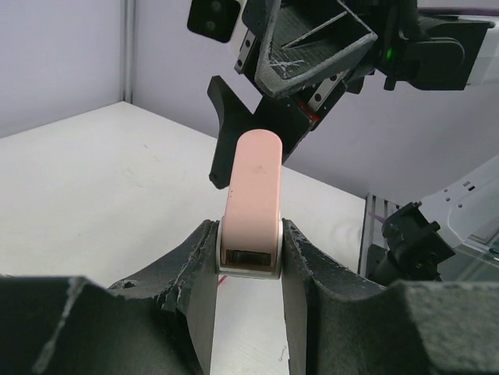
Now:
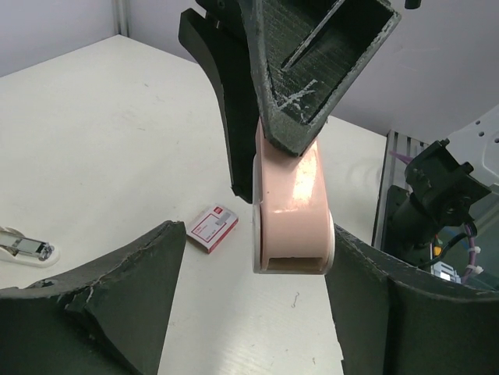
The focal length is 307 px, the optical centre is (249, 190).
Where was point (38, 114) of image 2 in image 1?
[44, 168]
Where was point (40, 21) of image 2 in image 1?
[56, 88]
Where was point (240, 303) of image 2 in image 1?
[228, 355]
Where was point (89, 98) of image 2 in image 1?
[92, 155]
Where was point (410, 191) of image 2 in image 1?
[388, 250]
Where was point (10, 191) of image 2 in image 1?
[10, 238]
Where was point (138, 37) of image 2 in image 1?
[141, 104]
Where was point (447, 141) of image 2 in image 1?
[419, 203]
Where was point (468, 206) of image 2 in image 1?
[436, 264]
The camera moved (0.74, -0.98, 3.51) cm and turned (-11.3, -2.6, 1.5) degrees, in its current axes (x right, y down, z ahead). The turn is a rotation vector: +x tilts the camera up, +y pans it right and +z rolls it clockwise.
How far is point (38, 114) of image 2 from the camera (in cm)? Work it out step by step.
Match in image 1: (44, 168)
Lens distortion: small
With the camera's turn undone = (44, 168) rotated by (11.3, 2.6, -1.5) degrees = (56, 112)
Shift in x = 56 - 38 = 18 px
Pixels from centre = 56 - 249 = -193 px
Depth = (focal length * move right - pixels from centre * move ahead) / shift = (307 * 0.74 - (-193) * 3.51) / 18 = (227.18 - (-677.43)) / 18 = 904.61 / 18 = 50.3 cm
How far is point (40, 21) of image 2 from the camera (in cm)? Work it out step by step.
Match in image 1: (56, 88)
Lens distortion: small
With the camera's turn undone = (56, 88) rotated by (11.3, 2.6, -1.5) degrees = (55, 25)
Shift in x = 55 - 40 = 15 px
Pixels from centre = 55 - 249 = -194 px
Depth = (focal length * move right - pixels from centre * move ahead) / shift = (307 * 0.74 - (-194) * 3.51) / 15 = (227.18 - (-680.94)) / 15 = 908.12 / 15 = 60.5 cm
